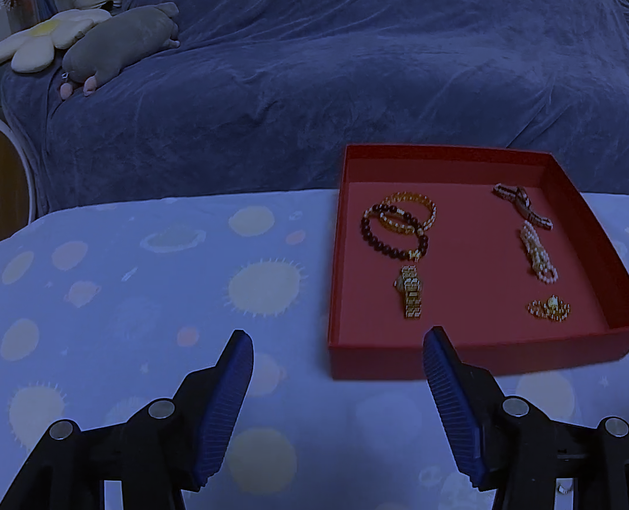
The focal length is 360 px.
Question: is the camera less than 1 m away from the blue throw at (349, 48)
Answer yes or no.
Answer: Yes

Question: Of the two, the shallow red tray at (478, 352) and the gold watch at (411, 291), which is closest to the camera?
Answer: The shallow red tray

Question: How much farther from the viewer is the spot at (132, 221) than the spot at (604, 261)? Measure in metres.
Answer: 0.15 m

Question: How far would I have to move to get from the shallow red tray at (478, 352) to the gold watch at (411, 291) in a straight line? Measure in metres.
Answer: 0.09 m

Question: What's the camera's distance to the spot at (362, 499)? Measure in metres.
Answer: 0.18 m

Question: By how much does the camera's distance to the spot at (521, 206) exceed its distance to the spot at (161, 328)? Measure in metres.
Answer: 0.06 m

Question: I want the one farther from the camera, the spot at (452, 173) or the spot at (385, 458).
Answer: The spot at (452, 173)

